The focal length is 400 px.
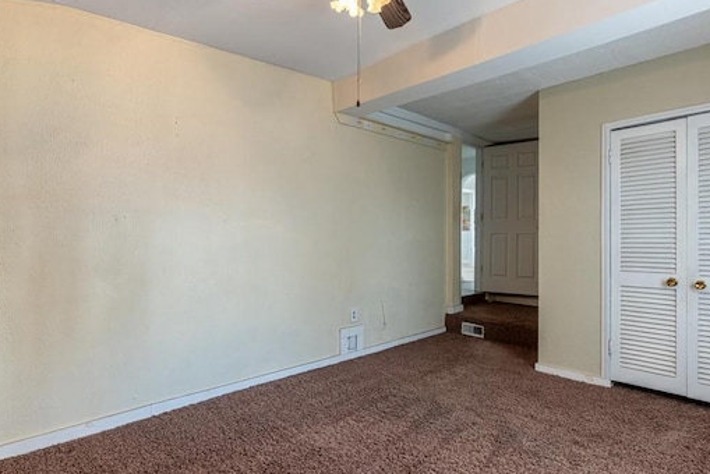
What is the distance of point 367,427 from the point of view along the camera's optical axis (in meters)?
2.23

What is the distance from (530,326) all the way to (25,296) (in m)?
3.83

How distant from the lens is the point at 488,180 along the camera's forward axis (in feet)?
17.2

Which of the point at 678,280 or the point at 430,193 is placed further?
the point at 430,193

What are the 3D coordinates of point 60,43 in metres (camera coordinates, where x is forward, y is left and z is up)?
(2.18, 1.57, 1.03)

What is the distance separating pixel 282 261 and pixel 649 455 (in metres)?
2.49

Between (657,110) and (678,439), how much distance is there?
2.01 m

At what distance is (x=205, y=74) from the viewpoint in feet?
8.82

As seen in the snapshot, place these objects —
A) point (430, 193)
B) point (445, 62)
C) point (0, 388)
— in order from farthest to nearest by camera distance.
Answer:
point (430, 193), point (445, 62), point (0, 388)

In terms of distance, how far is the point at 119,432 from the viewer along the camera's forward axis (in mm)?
2201

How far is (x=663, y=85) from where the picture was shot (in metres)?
2.58

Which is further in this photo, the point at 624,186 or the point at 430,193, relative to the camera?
the point at 430,193

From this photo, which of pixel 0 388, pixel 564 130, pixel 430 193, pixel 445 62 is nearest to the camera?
pixel 0 388

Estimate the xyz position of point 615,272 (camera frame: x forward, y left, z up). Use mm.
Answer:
(2797, -1874, -258)

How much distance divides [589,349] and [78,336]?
3.34 metres

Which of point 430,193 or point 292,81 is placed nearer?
point 292,81

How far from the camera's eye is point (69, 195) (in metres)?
2.19

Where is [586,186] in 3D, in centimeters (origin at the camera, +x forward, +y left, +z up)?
(293, -173, 38)

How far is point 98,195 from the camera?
2.28m

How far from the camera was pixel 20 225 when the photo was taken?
6.73 feet

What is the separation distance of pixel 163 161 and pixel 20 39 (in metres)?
0.85

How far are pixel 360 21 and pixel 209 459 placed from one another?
252cm

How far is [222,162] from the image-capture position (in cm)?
275
